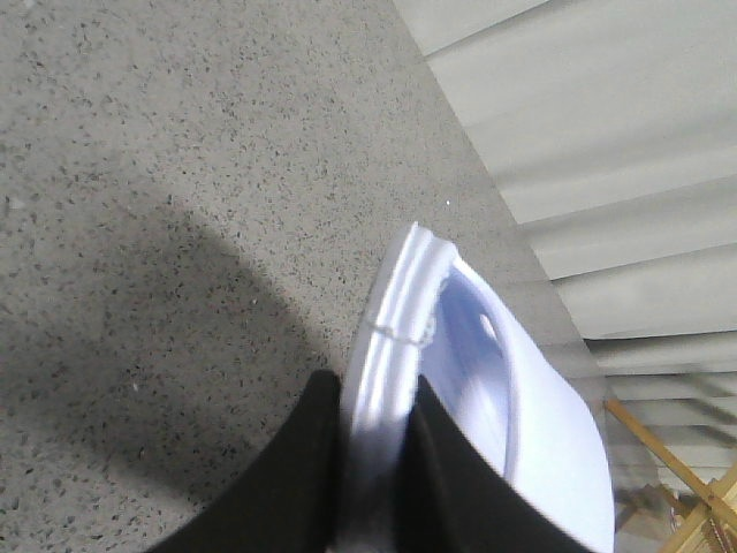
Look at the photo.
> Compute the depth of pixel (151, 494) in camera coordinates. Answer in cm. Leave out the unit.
22.0
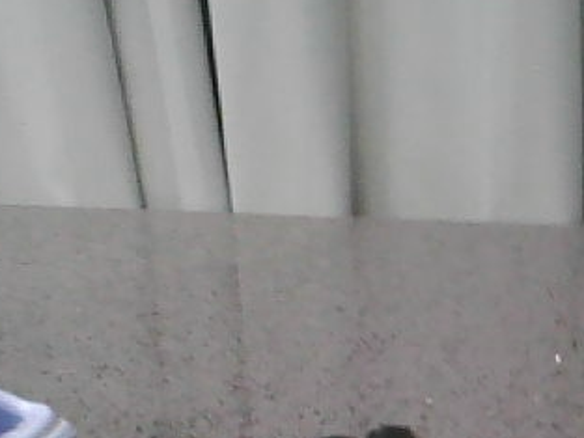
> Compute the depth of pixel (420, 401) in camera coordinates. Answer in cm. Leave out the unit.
41.8
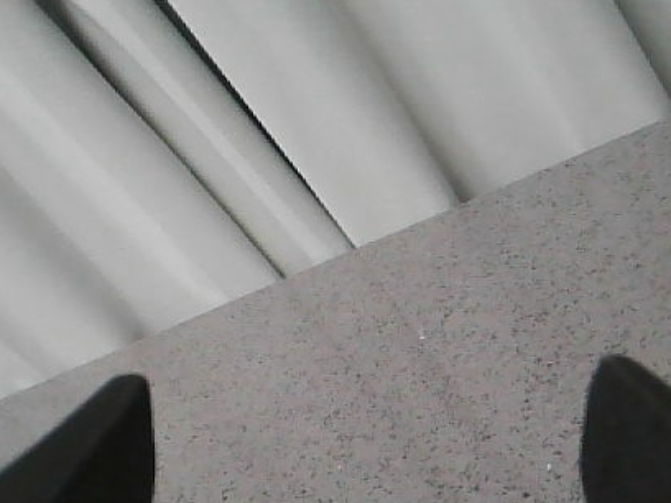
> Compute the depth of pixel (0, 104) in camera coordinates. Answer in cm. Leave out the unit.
66.7
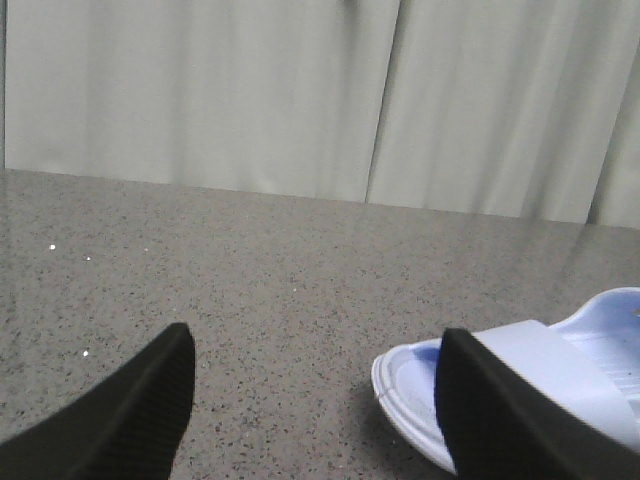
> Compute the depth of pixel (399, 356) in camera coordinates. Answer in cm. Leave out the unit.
29.6
